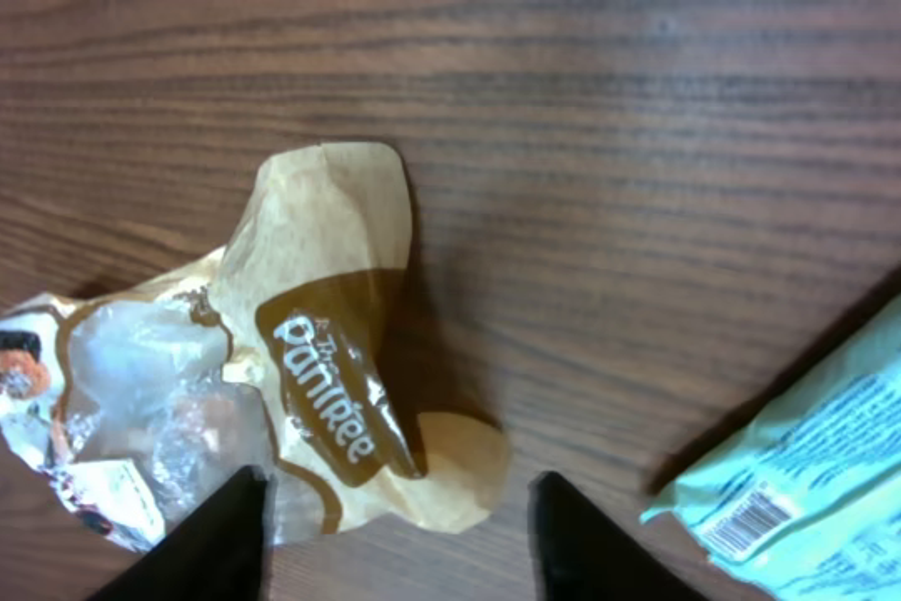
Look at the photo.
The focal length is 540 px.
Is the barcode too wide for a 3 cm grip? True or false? False
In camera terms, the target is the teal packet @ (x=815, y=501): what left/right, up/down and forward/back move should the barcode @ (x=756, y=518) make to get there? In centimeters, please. Right by 1.3 cm, up by 0.8 cm and back by 0.8 cm
